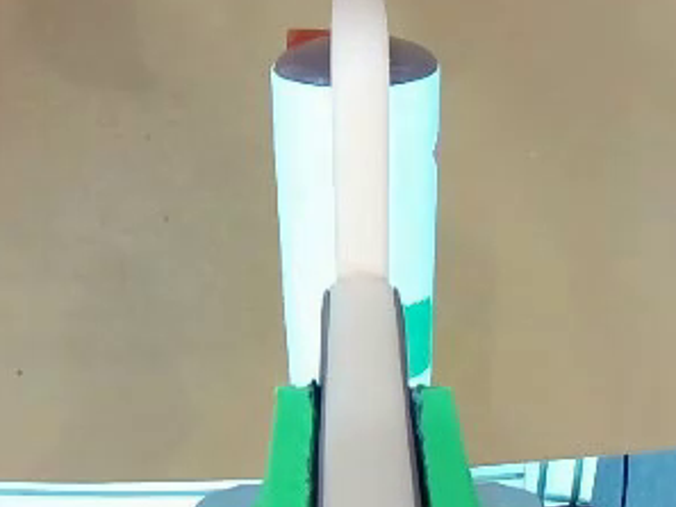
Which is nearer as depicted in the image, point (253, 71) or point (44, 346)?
point (253, 71)

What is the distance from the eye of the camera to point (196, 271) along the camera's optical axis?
44.4 cm

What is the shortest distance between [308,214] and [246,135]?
21.4cm

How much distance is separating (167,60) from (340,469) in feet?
0.978

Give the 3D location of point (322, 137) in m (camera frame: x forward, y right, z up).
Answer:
(0.200, -0.004, 0.028)

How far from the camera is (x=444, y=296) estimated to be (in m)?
0.448

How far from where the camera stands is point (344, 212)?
0.189 metres

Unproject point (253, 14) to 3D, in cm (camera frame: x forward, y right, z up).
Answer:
(39.2, -4.2, 11.7)

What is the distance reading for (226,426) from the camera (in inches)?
18.99

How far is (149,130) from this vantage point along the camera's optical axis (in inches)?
16.33

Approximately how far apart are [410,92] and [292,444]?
93 mm

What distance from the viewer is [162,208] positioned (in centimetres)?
43.1

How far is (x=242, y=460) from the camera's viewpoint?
1.611 ft

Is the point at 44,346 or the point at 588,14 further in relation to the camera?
the point at 44,346

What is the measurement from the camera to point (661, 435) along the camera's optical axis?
48.4 centimetres

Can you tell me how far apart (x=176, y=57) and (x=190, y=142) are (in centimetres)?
4.4

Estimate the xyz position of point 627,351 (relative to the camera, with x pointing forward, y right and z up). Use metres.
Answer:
(0.462, 0.169, -0.058)

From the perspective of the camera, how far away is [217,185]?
0.425 metres

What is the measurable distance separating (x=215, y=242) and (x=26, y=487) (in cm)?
32.8

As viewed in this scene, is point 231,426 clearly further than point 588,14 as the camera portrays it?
Yes

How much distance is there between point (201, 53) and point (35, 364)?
0.697ft
